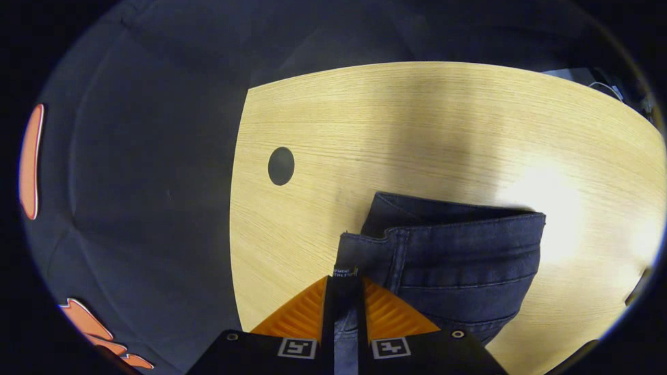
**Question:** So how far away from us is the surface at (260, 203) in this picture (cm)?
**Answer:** Roughly 34.4 cm from the viewpoint.

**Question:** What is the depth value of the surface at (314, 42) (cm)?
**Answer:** Roughly 42.8 cm from the viewpoint.

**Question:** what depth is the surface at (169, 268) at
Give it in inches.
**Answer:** Close to 11.3 in.

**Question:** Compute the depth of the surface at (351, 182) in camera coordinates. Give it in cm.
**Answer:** 24.8 cm.

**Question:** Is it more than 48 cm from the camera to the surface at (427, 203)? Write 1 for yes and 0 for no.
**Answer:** 0

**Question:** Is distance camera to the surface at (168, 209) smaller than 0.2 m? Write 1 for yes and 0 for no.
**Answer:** 0

